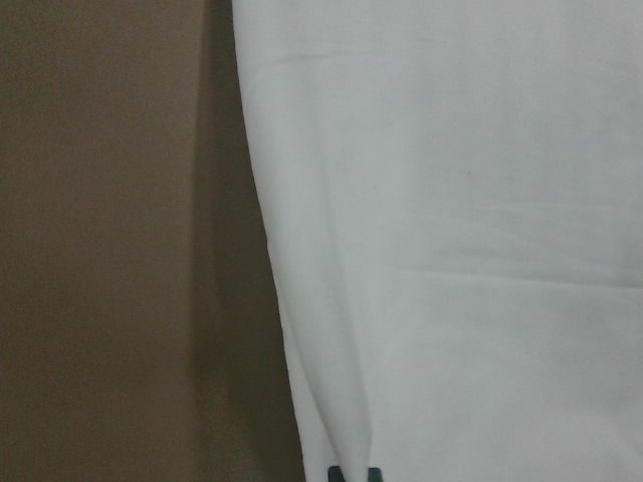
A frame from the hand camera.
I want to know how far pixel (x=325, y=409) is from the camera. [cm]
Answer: 16.3 centimetres
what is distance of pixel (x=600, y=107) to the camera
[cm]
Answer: 25.8 centimetres
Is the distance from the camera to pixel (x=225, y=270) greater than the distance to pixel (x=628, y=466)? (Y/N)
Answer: N
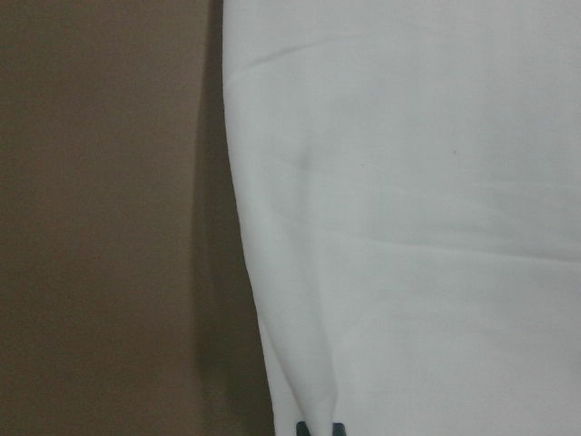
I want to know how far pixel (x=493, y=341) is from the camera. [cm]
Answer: 20.4 centimetres
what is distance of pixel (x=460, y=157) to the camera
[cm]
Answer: 21.6 centimetres
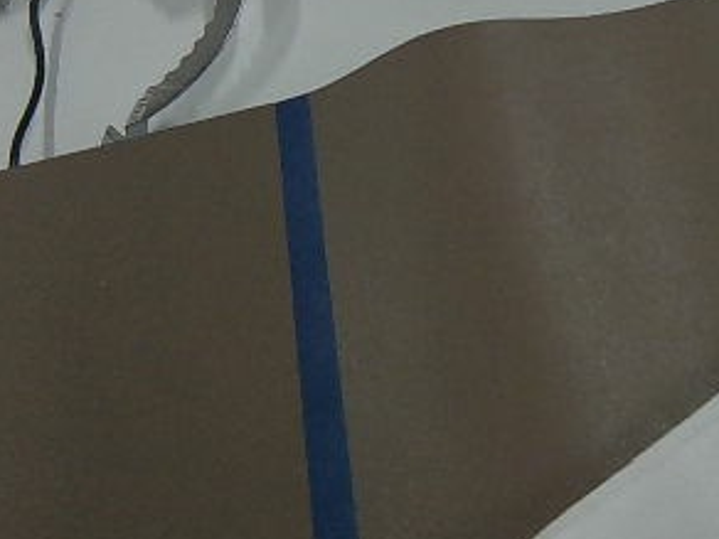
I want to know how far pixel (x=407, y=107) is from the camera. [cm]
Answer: 31.7 centimetres
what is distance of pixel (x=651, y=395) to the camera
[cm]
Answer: 25.6 centimetres
